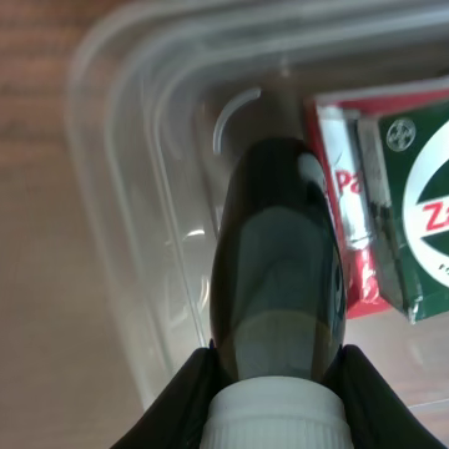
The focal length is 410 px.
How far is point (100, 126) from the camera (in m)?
0.167
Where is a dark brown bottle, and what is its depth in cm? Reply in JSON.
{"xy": [278, 294], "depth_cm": 8.4}
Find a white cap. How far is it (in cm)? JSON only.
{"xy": [272, 412], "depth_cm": 6.7}
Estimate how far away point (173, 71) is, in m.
0.163
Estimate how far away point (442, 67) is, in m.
0.171
